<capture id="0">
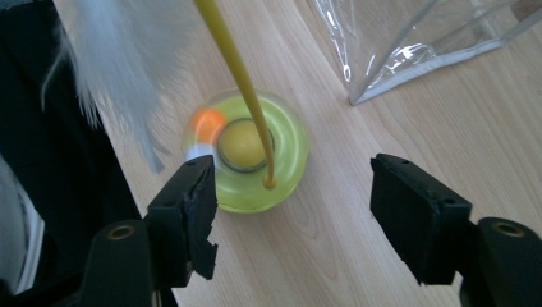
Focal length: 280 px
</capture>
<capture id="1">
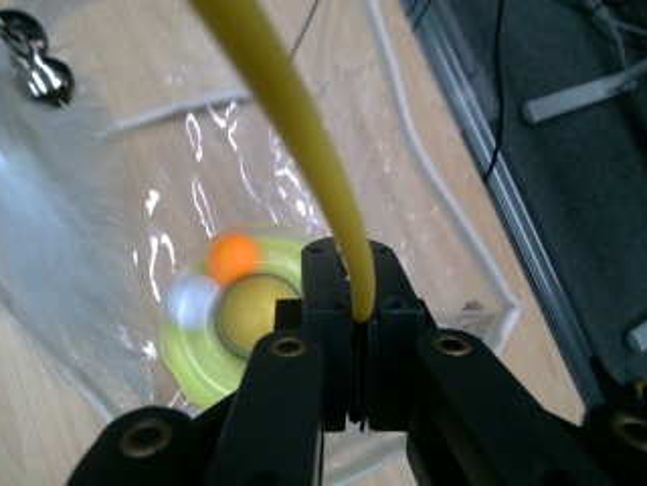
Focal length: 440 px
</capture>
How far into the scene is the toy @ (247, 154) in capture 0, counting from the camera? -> 208 millimeters
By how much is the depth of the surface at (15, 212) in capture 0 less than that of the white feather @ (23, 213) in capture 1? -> 93 millimeters
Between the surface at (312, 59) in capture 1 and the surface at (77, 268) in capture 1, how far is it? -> 288 millimeters
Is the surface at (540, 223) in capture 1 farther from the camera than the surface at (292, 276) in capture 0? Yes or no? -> yes
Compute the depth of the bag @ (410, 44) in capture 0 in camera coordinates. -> 287 millimeters
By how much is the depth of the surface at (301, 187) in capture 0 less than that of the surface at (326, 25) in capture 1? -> 201 millimeters
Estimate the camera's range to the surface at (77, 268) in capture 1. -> 339 millimeters
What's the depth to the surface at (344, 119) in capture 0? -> 262 millimeters
